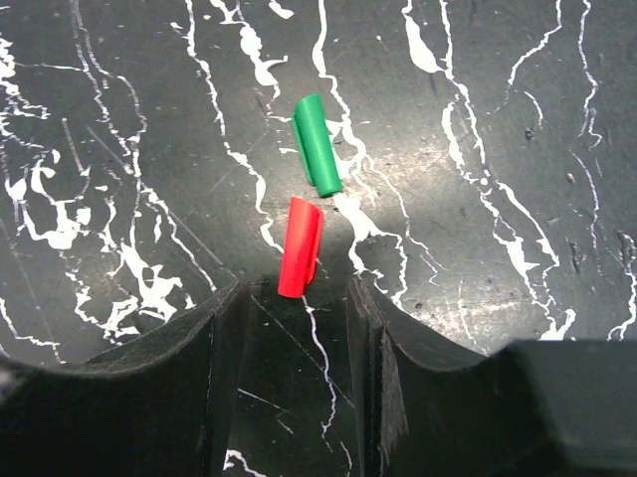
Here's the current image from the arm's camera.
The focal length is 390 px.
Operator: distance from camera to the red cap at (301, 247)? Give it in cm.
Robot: Looks like 16.5cm.
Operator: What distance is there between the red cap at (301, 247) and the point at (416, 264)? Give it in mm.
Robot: ~51mm
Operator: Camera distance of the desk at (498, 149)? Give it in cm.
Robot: It's roughly 16.9cm from the lens.
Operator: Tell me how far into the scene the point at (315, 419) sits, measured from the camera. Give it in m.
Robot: 0.176m or so.
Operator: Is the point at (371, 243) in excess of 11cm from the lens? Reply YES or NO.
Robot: YES
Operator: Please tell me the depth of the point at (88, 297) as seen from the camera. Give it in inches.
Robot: That's 7.1in.
